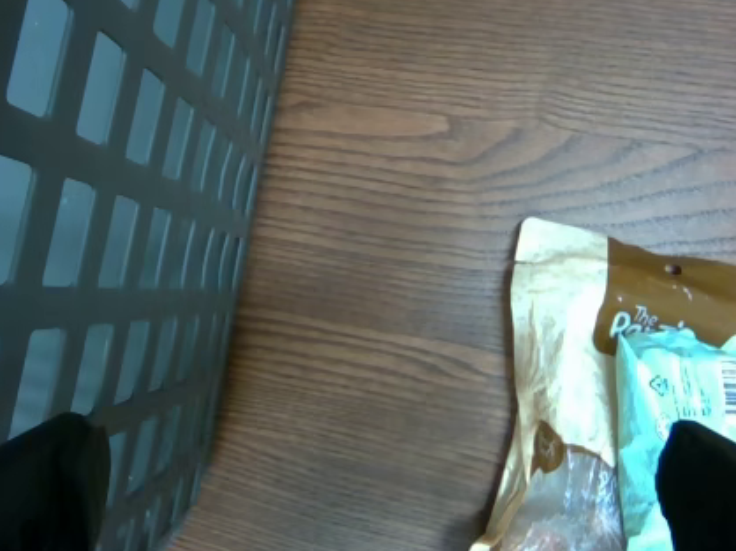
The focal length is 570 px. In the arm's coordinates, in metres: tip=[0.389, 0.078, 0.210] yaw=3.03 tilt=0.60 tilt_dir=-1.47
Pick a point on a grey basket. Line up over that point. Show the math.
Grey basket: at (46, 62)
Where the gripper would land: (425, 359)
Gap right in the picture ≈ -0.071 m
Gap up in the picture ≈ 0.075 m
Picture right, in the arm's axes = (cos(yaw), sin(yaw)) = (cos(3.03), sin(3.03)) = (-0.994, 0.111)
Picture up, in the arm's axes = (-sin(yaw), cos(yaw)) = (-0.111, -0.994)
Move = gap right × picture right + gap up × picture up = -0.071 × (-0.994, 0.111) + 0.075 × (-0.111, -0.994) = (0.062, -0.082) m
Target = tip + move = (0.389, 0.078) + (0.062, -0.082) = (0.451, -0.004) m
Length of the move = √(0.062² + (-0.082)²) = 0.103 m
Lined up before the move (within 0.02 m)? 0.103 ≥ 0.02, so no
